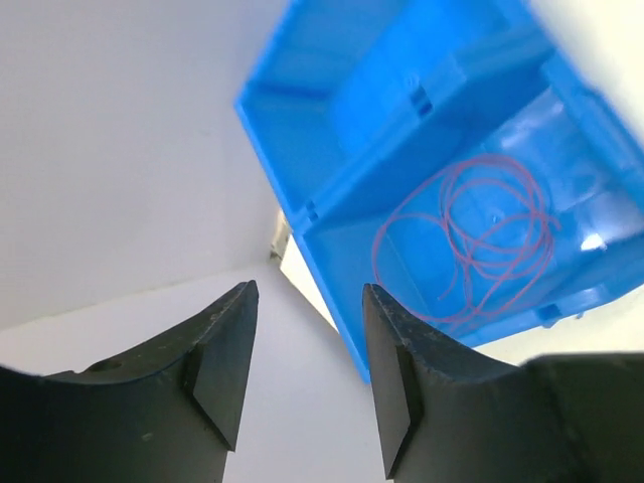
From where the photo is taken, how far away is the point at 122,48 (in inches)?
13.09

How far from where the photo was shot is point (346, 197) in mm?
318

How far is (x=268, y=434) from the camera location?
15.90 inches

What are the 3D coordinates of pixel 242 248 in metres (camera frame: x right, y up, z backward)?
(-0.121, -0.001, -0.578)

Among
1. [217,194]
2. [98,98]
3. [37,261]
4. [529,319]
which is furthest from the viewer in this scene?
[217,194]

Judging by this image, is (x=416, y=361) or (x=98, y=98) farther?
(x=98, y=98)

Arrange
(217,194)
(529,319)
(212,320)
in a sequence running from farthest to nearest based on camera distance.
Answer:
(217,194), (529,319), (212,320)

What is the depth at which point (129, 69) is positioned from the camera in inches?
13.61

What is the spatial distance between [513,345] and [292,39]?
0.336 m

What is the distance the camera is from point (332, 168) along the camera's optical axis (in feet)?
1.359

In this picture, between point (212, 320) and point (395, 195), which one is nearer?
point (212, 320)

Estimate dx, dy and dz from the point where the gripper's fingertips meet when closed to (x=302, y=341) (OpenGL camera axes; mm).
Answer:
(-24, -108, -370)

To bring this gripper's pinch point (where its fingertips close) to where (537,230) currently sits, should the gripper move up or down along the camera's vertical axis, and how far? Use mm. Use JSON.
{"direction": "up", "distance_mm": 29}

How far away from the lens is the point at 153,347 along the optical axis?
86mm

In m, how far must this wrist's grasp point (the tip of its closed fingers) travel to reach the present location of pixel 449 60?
0.169

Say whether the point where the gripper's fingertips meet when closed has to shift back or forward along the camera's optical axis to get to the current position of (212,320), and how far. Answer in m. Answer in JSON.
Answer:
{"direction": "back", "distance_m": 0.046}

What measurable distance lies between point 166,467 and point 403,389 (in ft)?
0.148

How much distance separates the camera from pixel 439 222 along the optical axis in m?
0.375

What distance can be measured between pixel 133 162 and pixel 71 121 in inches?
2.67

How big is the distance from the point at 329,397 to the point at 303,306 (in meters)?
0.148

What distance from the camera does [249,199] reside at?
532 millimetres

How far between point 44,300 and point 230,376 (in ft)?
1.373

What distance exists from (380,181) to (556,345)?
0.647ft

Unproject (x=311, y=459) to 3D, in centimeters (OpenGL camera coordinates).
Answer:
(-1.4, -21.5, -39.6)

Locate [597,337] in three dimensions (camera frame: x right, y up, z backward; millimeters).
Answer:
(207, -69, -297)

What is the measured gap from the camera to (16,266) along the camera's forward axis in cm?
38.0

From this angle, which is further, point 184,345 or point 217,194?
point 217,194
